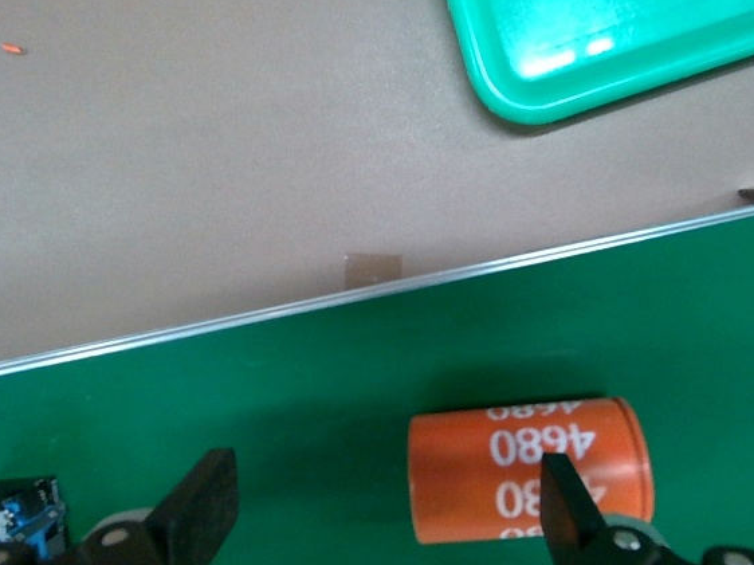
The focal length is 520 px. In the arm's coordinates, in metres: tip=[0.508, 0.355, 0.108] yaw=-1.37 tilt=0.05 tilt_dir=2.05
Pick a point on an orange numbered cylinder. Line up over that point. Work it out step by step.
Orange numbered cylinder: at (472, 459)
Where the gripper would land: (404, 411)
Error right in the picture ≈ 0.025 m
Error up in the picture ≈ -0.005 m
Picture right, in the arm's axes = (cos(yaw), sin(yaw)) = (cos(-1.37), sin(-1.37)) = (0.199, -0.980)
Picture up, in the arm's axes = (-sin(yaw), cos(yaw)) = (0.980, 0.199)
Move = error right × picture right + error up × picture up = 0.025 × (0.199, -0.980) + (-0.005) × (0.980, 0.199) = (0.000, -0.025) m
New position = tip + move = (0.508, 0.355) + (0.000, -0.025) = (0.508, 0.330) m
Length of the move = √(0.000² + (-0.025)²) = 0.025 m
Lined up before moving (within 0.02 m)? 0.025 ≥ 0.02, so no
